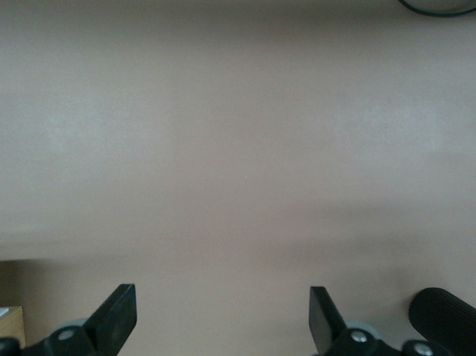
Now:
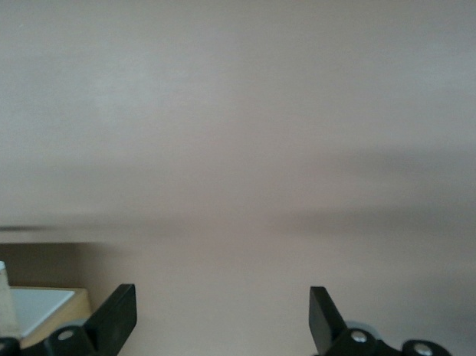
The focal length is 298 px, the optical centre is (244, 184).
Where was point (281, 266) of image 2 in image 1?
[207, 273]
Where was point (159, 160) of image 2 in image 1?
[102, 183]
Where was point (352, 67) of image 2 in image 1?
[257, 114]
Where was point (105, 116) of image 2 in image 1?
[55, 145]
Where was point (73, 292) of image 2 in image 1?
[8, 310]
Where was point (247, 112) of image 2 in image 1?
[177, 145]
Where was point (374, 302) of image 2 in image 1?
[284, 300]
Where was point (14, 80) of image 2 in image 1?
out of view
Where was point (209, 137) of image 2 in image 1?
[146, 164]
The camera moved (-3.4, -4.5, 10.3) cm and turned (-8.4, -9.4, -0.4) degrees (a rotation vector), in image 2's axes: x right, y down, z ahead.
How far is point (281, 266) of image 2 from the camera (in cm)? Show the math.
Match in image 1: (207, 273)
Lens distortion: small
Corrected for the turn = (207, 273) rotated by (8.4, 9.4, 0.4) degrees = (256, 226)
Disparity in y = 226 − 266 = -40 px
Pixels from centre = 226 − 184 = 42 px
Depth = (focal length × move down − pixels from centre × move ahead) ÷ disparity = (298 × (-4.5) − 42 × 10.3) ÷ (-40) = (-1341 − 432.6) ÷ (-40) = -1773.6 ÷ (-40) = 44.3 cm
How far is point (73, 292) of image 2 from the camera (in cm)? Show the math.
Match in image 1: (8, 310)
Lens distortion: small
Corrected for the turn = (8, 310) rotated by (8.4, 9.4, 0.4) degrees = (87, 250)
Disparity in y = 250 − 292 = -42 px
Pixels from centre = 250 − 184 = 66 px
Depth = (focal length × move down − pixels from centre × move ahead) ÷ disparity = (298 × (-4.5) − 66 × 10.3) ÷ (-42) = (-1341 − 679.8) ÷ (-42) = -2020.8 ÷ (-42) = 48.1 cm
